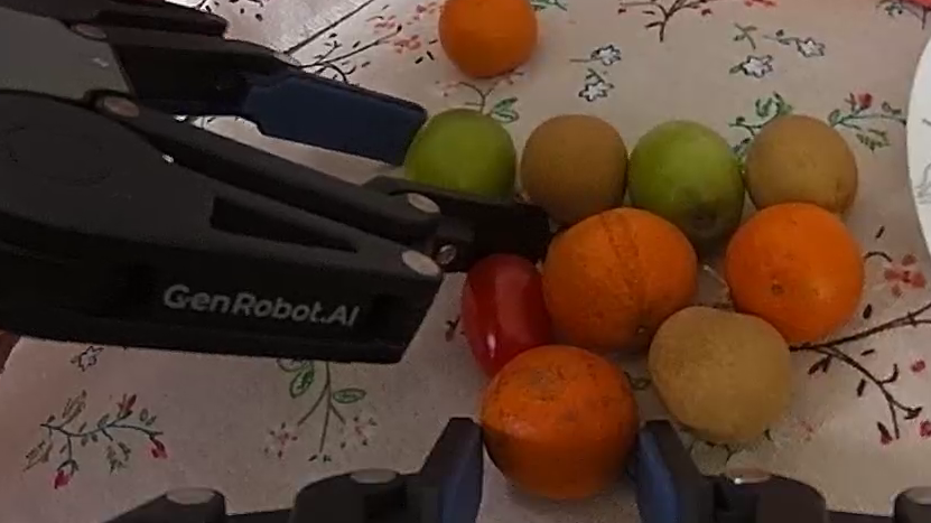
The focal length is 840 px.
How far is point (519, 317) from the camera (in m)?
0.18
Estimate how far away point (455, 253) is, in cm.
18.2
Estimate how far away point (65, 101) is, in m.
0.12
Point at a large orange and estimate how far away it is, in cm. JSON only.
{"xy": [618, 271], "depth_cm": 17.4}
